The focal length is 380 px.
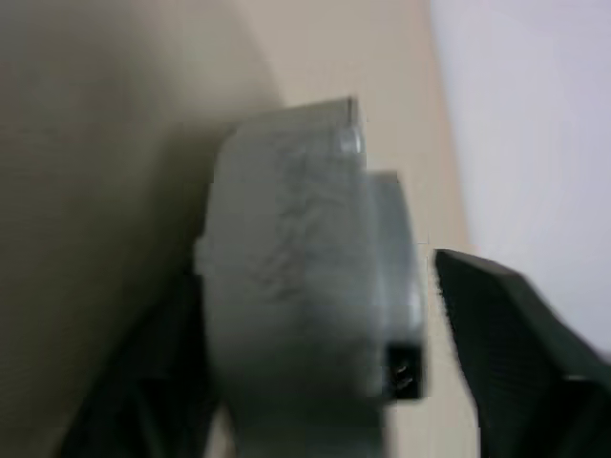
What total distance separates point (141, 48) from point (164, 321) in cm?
6.5

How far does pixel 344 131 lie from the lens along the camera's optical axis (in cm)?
7.6

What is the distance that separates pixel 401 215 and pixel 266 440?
0.052 m

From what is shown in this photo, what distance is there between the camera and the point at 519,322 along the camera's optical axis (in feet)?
0.222

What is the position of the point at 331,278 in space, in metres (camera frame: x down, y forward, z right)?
(0.008, 0.065, 0.004)

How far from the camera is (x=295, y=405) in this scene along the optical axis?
0.067m

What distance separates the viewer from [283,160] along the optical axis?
0.074 metres

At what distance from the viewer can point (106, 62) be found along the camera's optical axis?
0.082m

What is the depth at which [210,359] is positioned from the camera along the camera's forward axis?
0.070m

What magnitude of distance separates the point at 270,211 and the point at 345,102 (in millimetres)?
35

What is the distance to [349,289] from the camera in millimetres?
64

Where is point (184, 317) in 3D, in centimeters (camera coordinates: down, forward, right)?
(1.6, 6.9, -2.2)

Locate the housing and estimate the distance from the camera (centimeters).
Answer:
(287, 268), 6.6 centimeters

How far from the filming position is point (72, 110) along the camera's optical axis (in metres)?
0.075
